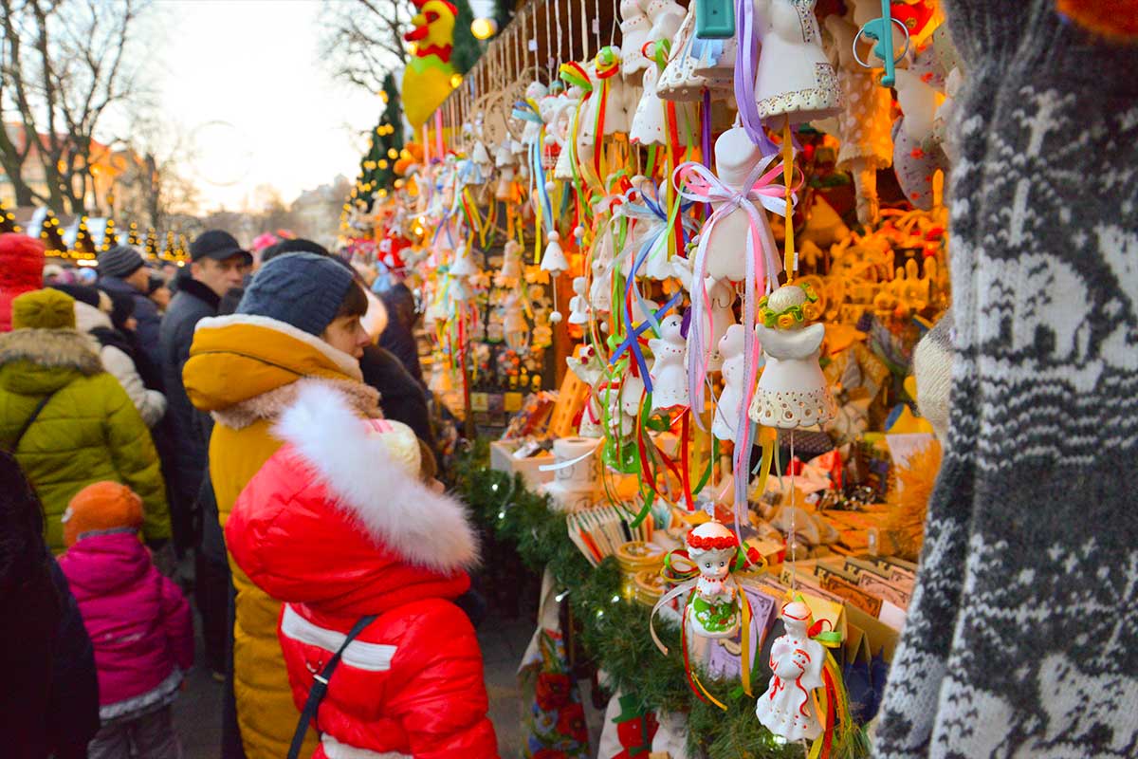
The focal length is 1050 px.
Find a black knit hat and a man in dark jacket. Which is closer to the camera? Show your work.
Black knit hat: at (298, 290), depth ≈ 231.3 cm
Man in dark jacket: at (176, 342), depth ≈ 340.4 cm
Depths: 231.3 < 340.4
Closer: black knit hat
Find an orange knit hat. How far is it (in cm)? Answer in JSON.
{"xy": [101, 509], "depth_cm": 266.1}
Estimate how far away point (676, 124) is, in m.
1.872
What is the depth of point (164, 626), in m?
2.781
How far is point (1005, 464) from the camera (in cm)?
100.9
